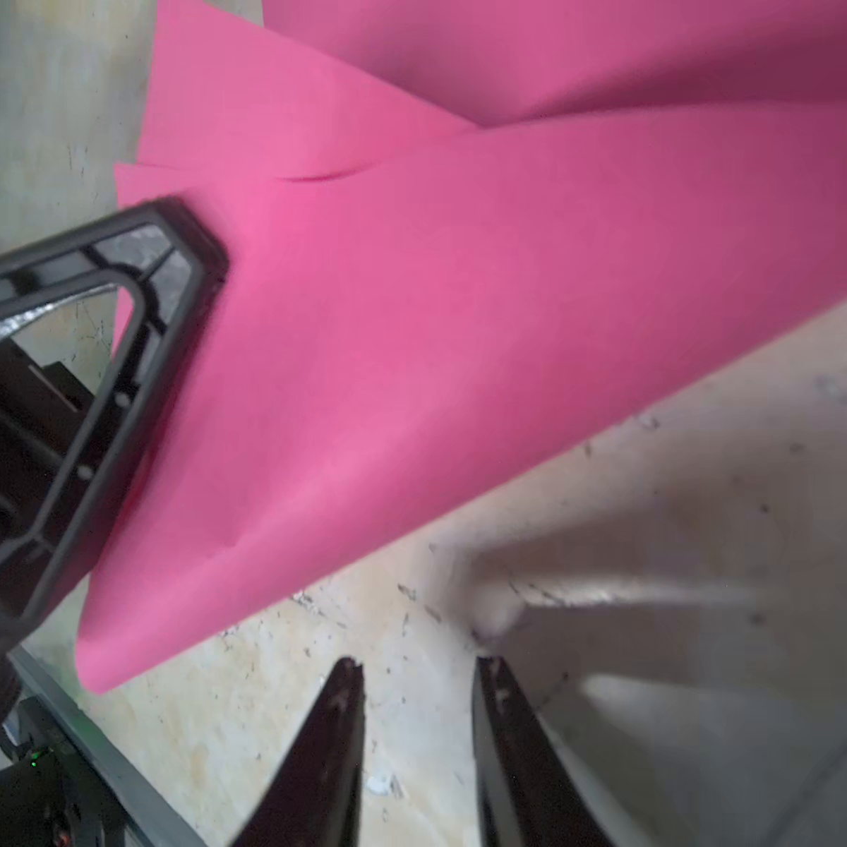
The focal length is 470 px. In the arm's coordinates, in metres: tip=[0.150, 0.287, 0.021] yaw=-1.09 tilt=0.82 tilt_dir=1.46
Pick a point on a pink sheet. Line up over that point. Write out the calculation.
Pink sheet: pixel (475, 295)
Where the gripper would land: (456, 650)
Offset right in the image: about 0.018 m
Offset up in the image: about 0.069 m
Image right, in the arm's axes = (cos(yaw), sin(yaw)) = (cos(-1.09), sin(-1.09)) = (0.462, -0.887)
Image up, in the arm's axes = (-sin(yaw), cos(yaw)) = (0.887, 0.462)
Move = offset right * image right + offset up * image up = 0.018 * (0.462, -0.887) + 0.069 * (0.887, 0.462) = (0.070, 0.016) m
Target = tip + move = (0.150, 0.287) + (0.070, 0.016) = (0.220, 0.303) m
Length of the move = sqrt(0.070^2 + 0.016^2) = 0.072 m
Already lined up (within 0.02 m)? 0.072 >= 0.02, so no
